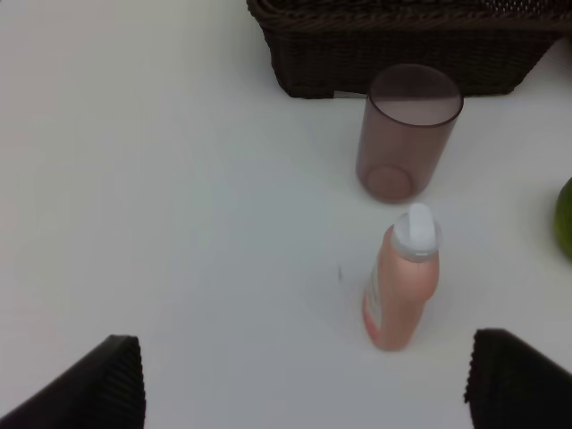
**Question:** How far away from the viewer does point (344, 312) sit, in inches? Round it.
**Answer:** 16 in.

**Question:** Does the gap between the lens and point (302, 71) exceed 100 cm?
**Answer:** No.

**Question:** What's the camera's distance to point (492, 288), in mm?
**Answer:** 425 mm.

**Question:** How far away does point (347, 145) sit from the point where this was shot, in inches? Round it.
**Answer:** 20 in.

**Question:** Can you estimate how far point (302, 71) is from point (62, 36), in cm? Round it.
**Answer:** 27 cm.

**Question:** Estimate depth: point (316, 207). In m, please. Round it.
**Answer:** 0.46 m.

